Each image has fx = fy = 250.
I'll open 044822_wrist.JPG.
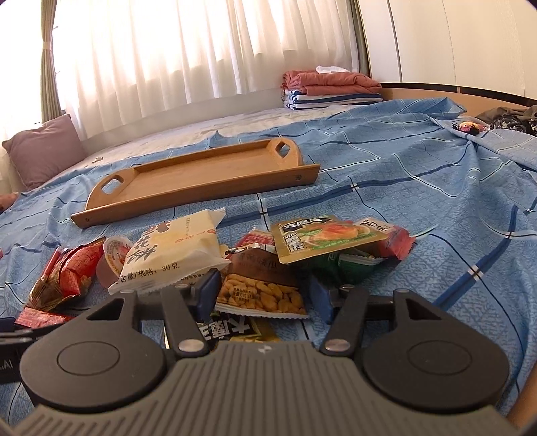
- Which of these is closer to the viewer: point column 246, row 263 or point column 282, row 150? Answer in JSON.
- {"estimate": "point column 246, row 263"}
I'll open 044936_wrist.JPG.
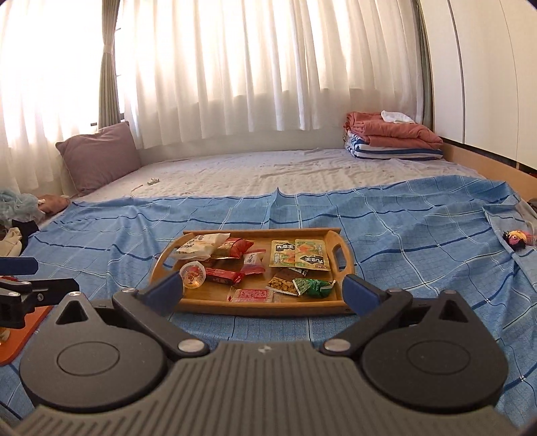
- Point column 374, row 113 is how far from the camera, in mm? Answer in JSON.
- {"estimate_mm": 1522}
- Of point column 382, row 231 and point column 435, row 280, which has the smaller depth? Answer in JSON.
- {"estimate": "point column 435, row 280"}
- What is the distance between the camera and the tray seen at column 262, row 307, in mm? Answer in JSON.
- {"estimate_mm": 345}
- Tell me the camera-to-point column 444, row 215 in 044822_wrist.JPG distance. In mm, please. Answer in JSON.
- {"estimate_mm": 202}
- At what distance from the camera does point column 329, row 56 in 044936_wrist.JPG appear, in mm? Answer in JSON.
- {"estimate_mm": 1384}
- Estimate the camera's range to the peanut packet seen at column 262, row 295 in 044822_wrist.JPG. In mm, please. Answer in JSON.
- {"estimate_mm": 131}
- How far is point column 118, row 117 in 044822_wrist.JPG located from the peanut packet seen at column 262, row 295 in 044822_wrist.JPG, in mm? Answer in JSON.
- {"estimate_mm": 1828}
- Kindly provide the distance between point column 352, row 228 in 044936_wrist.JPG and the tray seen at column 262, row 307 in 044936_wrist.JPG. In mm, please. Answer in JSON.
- {"estimate_mm": 340}
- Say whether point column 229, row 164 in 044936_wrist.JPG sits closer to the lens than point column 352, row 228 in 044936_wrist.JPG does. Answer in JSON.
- {"estimate": false}
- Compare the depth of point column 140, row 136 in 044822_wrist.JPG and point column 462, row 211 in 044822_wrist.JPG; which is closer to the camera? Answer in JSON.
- {"estimate": "point column 462, row 211 in 044822_wrist.JPG"}
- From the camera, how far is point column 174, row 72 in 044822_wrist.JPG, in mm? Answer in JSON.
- {"estimate_mm": 1401}
